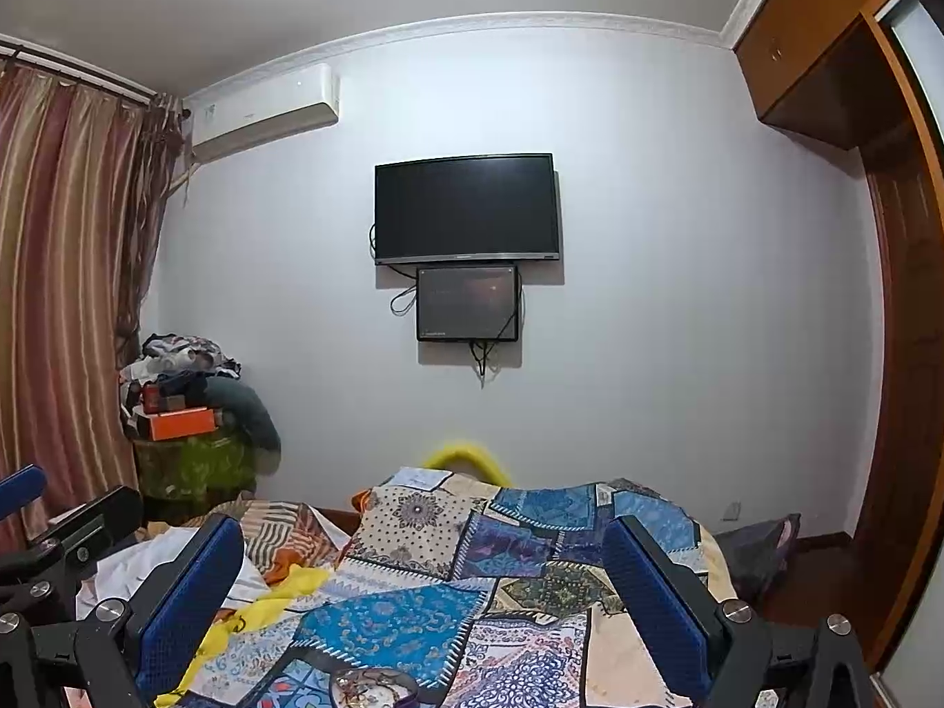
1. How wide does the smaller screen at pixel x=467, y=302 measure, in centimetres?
Approximately 38.4 centimetres
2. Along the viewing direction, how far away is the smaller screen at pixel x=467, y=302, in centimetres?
Approximately 157.9 centimetres
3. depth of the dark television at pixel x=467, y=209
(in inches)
Approximately 60.3 inches
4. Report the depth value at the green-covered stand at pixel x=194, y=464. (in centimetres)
Approximately 156.8 centimetres
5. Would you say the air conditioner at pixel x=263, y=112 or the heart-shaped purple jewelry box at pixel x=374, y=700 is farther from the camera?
The air conditioner
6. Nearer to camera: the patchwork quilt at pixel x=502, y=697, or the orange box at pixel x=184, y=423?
The patchwork quilt
